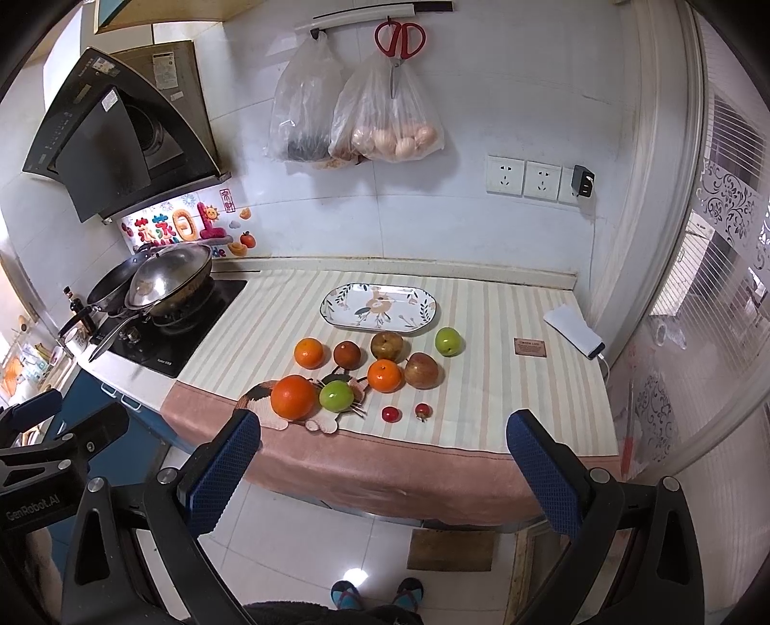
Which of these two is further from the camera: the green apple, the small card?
The small card
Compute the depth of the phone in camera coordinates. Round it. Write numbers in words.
Sixty-one centimetres
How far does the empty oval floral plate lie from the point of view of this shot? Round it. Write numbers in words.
Seventy-three centimetres
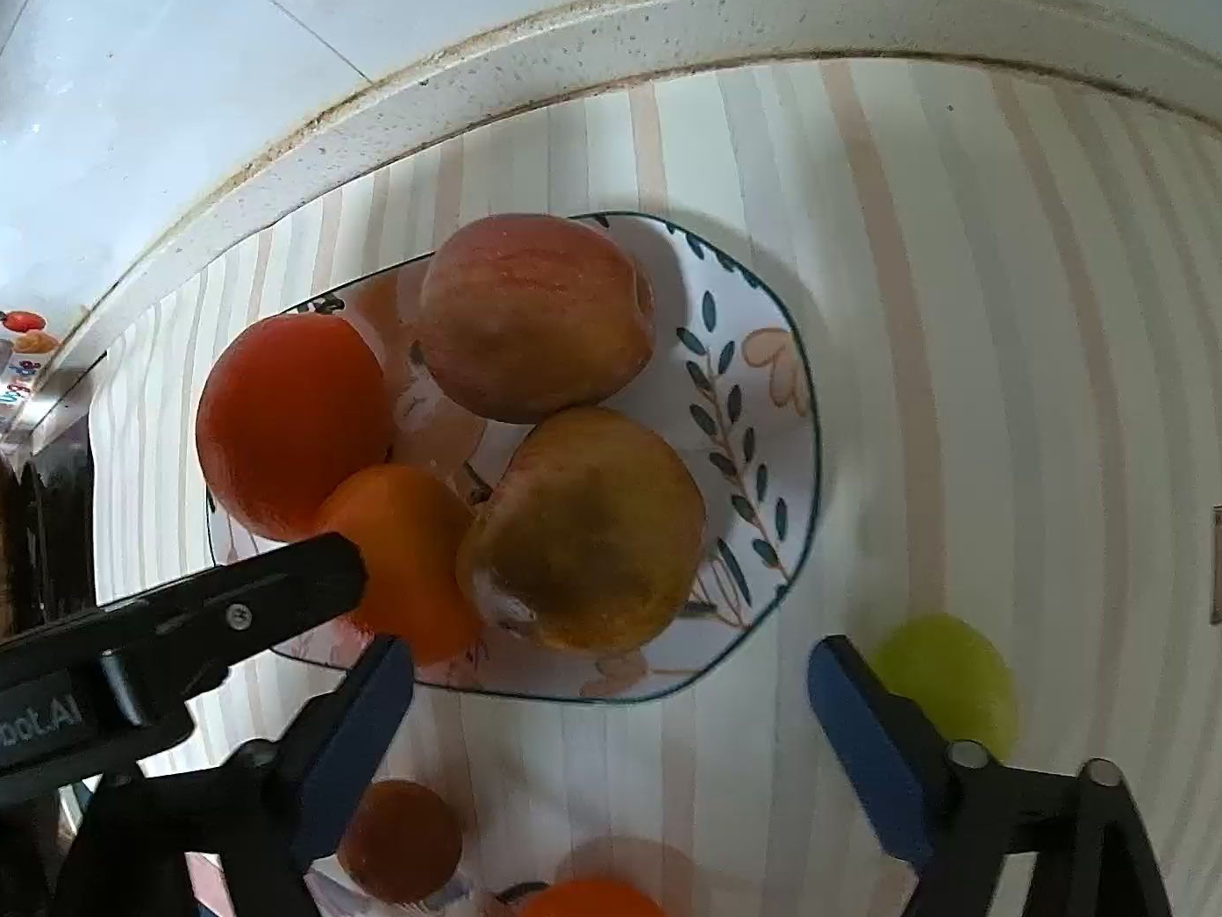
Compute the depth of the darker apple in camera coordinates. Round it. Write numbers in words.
Twelve centimetres
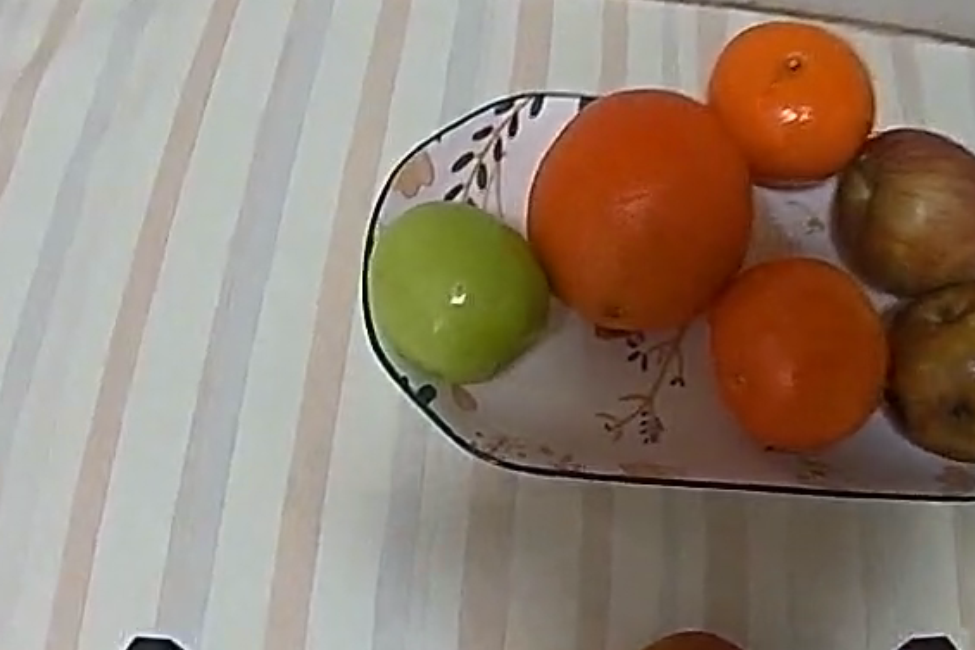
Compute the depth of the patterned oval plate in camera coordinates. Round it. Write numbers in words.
Thirty-five centimetres
